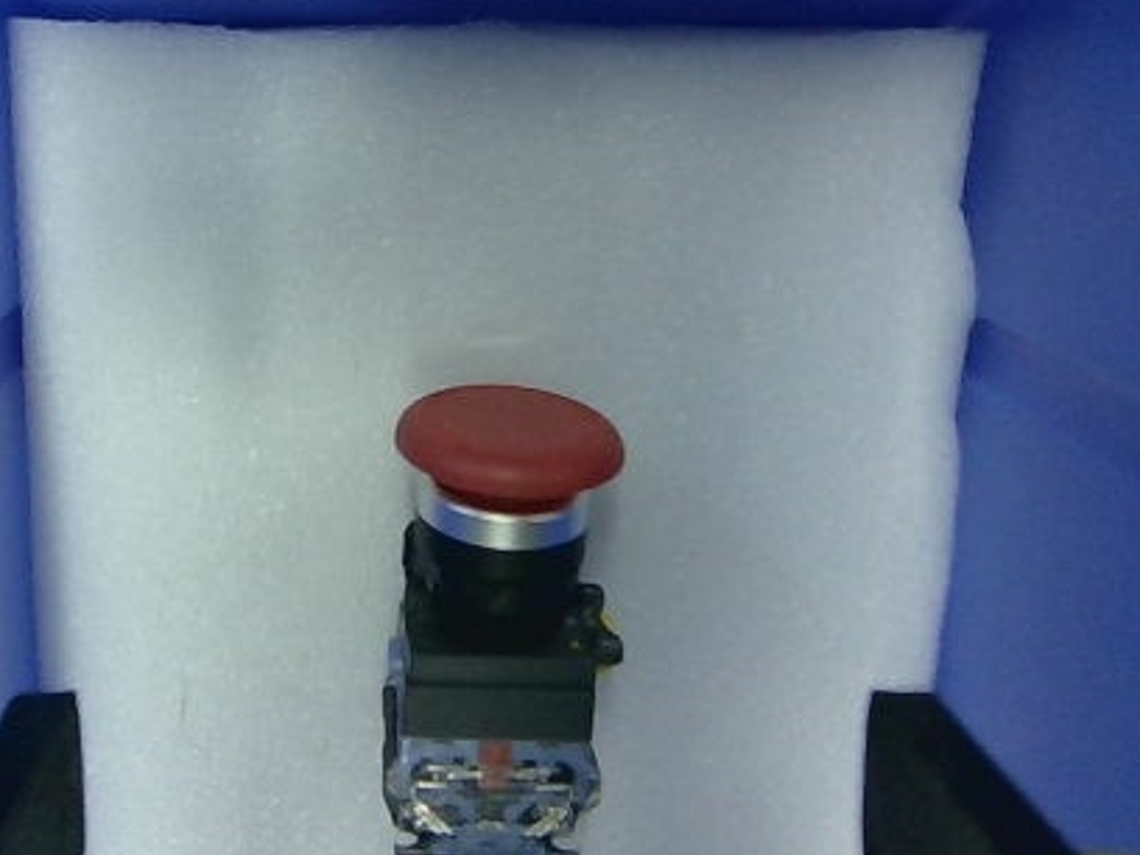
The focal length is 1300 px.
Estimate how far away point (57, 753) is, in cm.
13.5
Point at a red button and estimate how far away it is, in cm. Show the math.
Position in the image: (518, 451)
Edge pixels: (400, 449), (624, 449)
Size in pixels = 624 - 400 = 224 px
Actual size ≈ 3.7 cm
Distance from the camera = focal length × actual size / size in pixels = 1300 × 3.7 / 224 = 21.5 cm
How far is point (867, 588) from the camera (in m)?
0.245
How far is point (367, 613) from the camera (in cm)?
24.7
